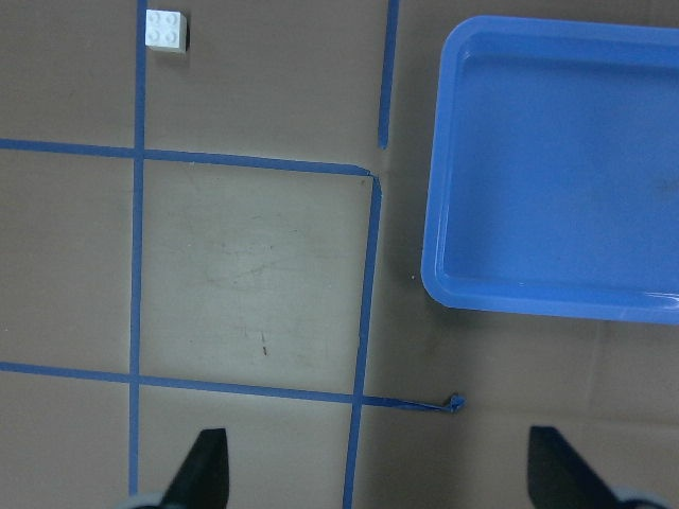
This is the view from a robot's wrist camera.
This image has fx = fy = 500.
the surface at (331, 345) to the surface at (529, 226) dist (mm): 223
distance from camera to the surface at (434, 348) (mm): 489
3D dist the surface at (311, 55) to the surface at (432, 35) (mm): 110
